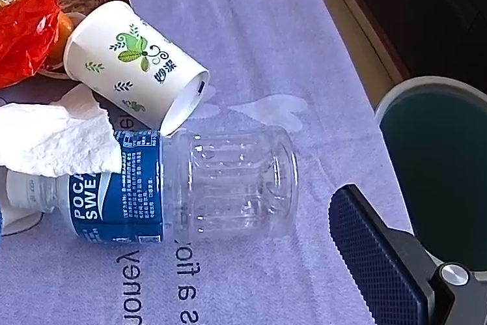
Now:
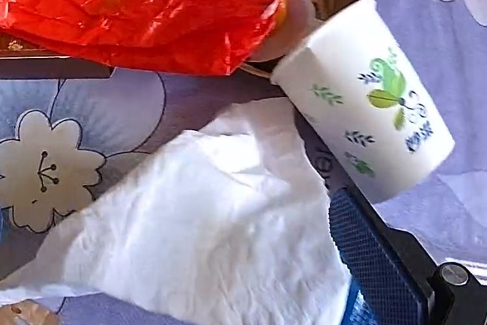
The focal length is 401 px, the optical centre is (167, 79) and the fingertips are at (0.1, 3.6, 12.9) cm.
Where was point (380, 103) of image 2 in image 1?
[128, 58]
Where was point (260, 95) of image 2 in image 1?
[68, 89]
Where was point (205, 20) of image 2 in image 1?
[12, 47]
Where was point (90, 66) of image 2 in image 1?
out of view
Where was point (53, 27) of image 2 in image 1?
out of view
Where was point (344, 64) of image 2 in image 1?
[98, 43]
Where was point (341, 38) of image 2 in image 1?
[94, 28]
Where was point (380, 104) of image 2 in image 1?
[128, 59]
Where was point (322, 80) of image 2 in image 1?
[88, 58]
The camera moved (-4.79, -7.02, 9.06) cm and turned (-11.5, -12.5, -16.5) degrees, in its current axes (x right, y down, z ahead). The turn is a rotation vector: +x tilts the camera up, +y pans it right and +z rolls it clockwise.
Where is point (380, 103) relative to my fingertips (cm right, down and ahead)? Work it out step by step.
Match in image 1: (128, 58)
Lens distortion: too large to triangulate
Depth: about 14.9 cm
Right of the camera: about 8.8 cm
Down from the camera: about 1.0 cm
From the fingertips = (right, down, depth) - fingertips = (8.8, 1.0, 14.9) - (0.1, 3.6, 12.9) = (8.7, -2.6, 2.0) cm
Between the fingers? no
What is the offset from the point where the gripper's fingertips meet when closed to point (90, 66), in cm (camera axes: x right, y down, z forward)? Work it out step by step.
Match in image 1: out of view, so can't triangulate
Depth: about 21.6 cm
Right of the camera = (x - centre x) * depth / focal length = (90 - 167) * 21.6 / 401 = -4.1 cm
Down from the camera = (y - centre y) * depth / focal length = (66 - 79) * 21.6 / 401 = -0.7 cm
From the fingertips = (right, down, depth) - fingertips = (-4.1, -0.7, 21.6) - (0.1, 3.6, 12.9) = (-4.2, -4.3, 8.7) cm
Between the fingers? no
